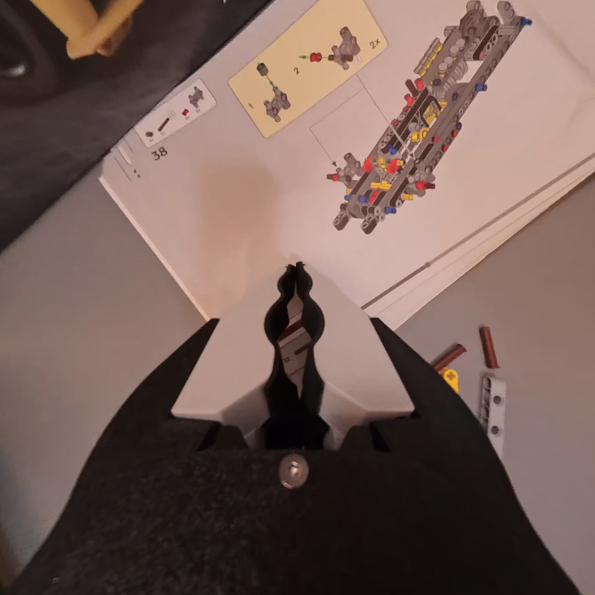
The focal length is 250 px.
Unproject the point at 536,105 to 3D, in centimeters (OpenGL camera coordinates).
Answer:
(14.2, 11.4, -14.8)

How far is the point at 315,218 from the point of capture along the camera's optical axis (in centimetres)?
15.4

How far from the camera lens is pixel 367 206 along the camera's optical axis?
0.504 ft

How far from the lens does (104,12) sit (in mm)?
116

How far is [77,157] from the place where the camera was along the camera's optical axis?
0.149 m

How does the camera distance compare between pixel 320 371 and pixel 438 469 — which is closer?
pixel 438 469

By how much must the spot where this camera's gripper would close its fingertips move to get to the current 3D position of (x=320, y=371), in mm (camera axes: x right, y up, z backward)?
(7, -37, 78)

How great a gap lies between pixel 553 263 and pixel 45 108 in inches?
11.49

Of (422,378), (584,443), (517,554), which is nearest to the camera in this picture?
(517,554)

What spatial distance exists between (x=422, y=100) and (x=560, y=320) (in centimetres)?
15.7

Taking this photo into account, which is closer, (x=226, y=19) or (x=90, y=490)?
(x=90, y=490)

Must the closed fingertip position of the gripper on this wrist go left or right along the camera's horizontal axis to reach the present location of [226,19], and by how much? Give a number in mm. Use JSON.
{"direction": "left", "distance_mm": 45}

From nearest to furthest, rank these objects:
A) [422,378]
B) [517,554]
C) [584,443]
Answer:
[517,554] → [422,378] → [584,443]

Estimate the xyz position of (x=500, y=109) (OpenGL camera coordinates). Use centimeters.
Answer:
(12.2, 11.3, -15.0)

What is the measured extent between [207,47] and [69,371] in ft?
0.715

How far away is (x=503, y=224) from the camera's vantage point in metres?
0.148

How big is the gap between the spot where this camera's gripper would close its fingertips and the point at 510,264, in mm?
131

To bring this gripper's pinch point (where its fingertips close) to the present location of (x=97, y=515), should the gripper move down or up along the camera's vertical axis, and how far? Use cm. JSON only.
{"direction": "down", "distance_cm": 5.5}

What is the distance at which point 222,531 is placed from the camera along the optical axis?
0.138 ft

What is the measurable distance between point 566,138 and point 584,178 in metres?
0.026

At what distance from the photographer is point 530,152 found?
148mm

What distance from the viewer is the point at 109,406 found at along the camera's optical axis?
0.477ft

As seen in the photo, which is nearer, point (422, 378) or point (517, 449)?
point (422, 378)

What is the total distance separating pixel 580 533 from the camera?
137 mm

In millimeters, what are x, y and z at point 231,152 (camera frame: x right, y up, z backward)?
(-42, 92, -159)

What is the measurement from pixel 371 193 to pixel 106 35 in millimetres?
156

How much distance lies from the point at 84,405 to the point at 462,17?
318 mm
